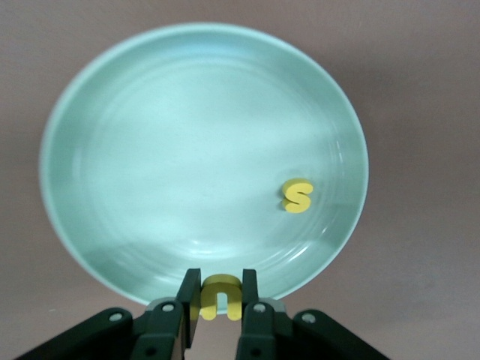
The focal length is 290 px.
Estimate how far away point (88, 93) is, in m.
0.154
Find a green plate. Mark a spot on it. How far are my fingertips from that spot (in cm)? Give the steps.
Where the fingertips would meet: pixel (222, 286), depth ≈ 16.4 cm
Green plate: pixel (113, 150), depth ≈ 18.2 cm
Ahead = object depth − fingertip depth = 18.2 − 16.4 = 1.8 cm
Right of the fingertips ≈ -7.0 cm
Down from the fingertips ≈ -7.9 cm
Total distance = √(ahead² + right² + down²) = √(1.8² + (-7.0)² + (-7.9)²) = 10.7 cm
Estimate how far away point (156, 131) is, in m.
0.181
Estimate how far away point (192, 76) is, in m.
0.167
